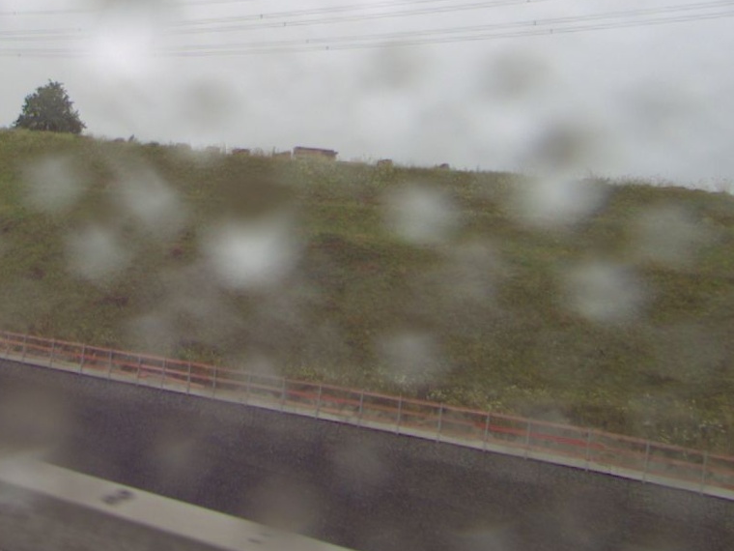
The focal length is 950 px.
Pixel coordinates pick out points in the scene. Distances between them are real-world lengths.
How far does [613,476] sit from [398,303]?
15332mm

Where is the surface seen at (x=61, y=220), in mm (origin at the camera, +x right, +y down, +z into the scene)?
(-20619, -3575, 62361)

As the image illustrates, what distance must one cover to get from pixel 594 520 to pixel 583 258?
1633cm

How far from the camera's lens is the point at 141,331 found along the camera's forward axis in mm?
49937

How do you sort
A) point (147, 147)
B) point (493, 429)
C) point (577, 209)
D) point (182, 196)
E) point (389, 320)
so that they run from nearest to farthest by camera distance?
point (493, 429)
point (389, 320)
point (577, 209)
point (182, 196)
point (147, 147)

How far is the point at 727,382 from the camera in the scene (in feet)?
138

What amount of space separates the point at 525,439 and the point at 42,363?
2332cm

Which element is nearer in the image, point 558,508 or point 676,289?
point 558,508

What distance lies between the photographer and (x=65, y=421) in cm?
4575

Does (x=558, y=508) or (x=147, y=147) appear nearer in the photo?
(x=558, y=508)

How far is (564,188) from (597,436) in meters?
22.4

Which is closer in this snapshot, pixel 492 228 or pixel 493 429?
pixel 493 429

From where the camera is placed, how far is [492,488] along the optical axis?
38327mm

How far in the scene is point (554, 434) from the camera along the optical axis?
41.1 m

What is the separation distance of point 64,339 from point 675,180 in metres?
35.6

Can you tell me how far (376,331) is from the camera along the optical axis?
4746cm

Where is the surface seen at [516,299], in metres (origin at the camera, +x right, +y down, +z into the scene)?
(6.81, 1.08, 48.24)

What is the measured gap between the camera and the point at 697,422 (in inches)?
1585

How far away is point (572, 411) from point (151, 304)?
2284 cm

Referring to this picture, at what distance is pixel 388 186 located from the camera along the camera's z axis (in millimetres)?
63928

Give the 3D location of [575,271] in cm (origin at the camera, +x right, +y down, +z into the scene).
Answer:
(969, -25, 4947)

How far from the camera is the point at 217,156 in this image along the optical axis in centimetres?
7199

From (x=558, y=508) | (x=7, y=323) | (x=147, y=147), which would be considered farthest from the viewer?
(x=147, y=147)
